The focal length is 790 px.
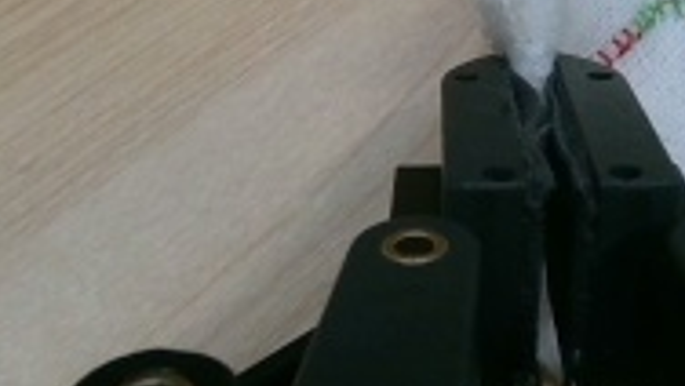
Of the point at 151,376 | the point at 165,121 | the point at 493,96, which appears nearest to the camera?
the point at 151,376

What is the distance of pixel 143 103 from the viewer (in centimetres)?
11.8

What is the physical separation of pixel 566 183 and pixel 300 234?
4.0 centimetres

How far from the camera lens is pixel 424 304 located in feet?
0.227

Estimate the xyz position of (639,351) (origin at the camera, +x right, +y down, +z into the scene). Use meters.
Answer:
(0.032, 0.017, 0.082)

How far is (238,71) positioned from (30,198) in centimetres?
3.3

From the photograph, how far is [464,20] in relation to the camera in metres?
0.115

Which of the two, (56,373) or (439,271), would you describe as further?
(56,373)

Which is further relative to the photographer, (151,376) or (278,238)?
(278,238)

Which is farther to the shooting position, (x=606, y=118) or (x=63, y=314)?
(x=63, y=314)

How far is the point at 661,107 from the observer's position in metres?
0.116

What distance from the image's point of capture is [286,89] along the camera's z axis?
0.119 meters

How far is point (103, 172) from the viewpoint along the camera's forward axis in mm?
115

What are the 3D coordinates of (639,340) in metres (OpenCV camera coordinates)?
(0.032, 0.016, 0.082)

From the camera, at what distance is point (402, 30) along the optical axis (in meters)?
0.122

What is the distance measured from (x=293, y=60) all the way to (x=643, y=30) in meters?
0.055

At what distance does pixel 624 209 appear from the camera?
3.00 inches

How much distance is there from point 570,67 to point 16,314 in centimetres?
7.6

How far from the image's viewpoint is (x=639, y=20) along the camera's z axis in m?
0.119

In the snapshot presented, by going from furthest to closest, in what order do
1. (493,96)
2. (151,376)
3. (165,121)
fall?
(165,121) → (493,96) → (151,376)

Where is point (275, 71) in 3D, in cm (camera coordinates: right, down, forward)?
(-1.0, -1.8, 12.0)

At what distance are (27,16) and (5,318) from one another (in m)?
0.045

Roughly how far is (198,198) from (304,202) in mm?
14
